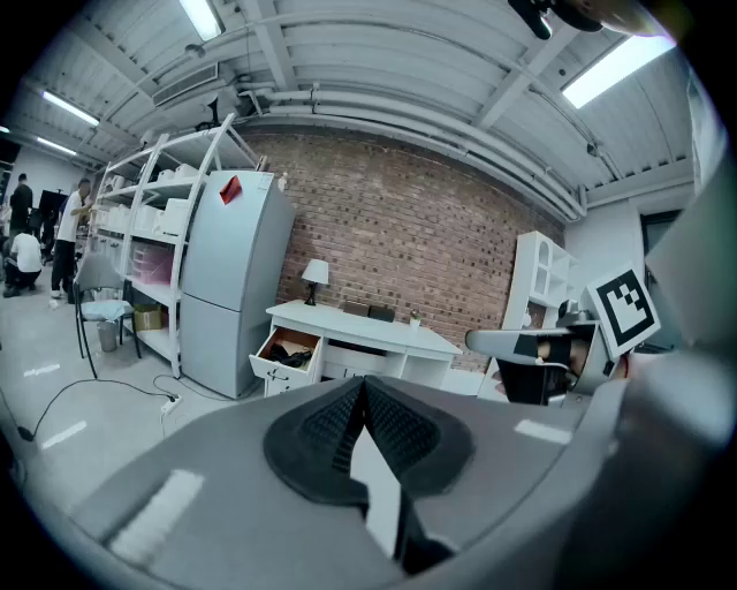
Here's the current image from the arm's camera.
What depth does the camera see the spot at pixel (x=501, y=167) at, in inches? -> about 51.5 inches
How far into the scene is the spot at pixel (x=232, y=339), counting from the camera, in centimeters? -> about 86.2 centimeters
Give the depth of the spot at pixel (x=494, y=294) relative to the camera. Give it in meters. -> about 1.578 meters
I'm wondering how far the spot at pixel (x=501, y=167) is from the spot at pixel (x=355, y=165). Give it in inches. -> about 59.4 inches
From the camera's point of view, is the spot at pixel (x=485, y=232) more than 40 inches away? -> yes
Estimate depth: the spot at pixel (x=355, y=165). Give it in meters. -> about 1.363 meters
